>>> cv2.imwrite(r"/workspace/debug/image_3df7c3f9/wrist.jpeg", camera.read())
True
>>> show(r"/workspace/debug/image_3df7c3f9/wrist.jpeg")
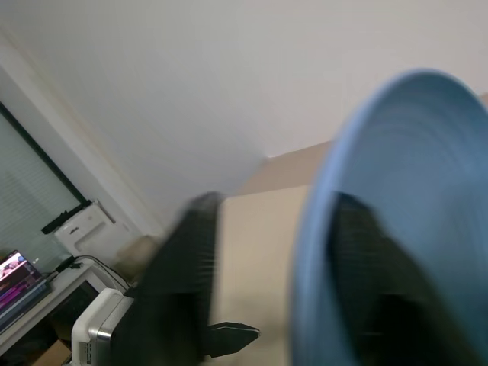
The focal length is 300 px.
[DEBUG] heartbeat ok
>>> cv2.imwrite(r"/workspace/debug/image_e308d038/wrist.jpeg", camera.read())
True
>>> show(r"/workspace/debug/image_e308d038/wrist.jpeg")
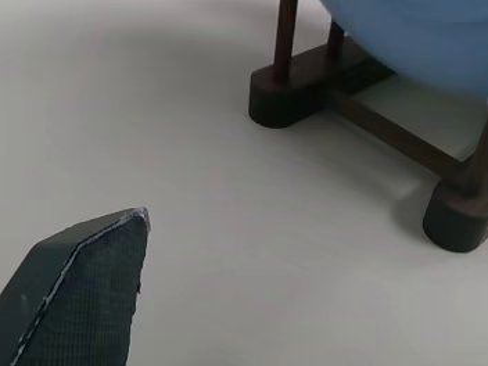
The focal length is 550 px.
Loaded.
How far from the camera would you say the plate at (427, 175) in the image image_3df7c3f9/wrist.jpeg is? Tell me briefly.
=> Roughly 14.4 centimetres from the viewpoint.
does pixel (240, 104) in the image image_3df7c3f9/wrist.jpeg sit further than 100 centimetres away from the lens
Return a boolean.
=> False
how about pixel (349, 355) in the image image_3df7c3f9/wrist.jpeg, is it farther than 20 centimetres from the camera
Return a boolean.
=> False
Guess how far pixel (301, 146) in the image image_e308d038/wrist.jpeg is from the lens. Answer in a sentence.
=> Pixel (301, 146) in the image image_e308d038/wrist.jpeg sits about 25.5 centimetres away.
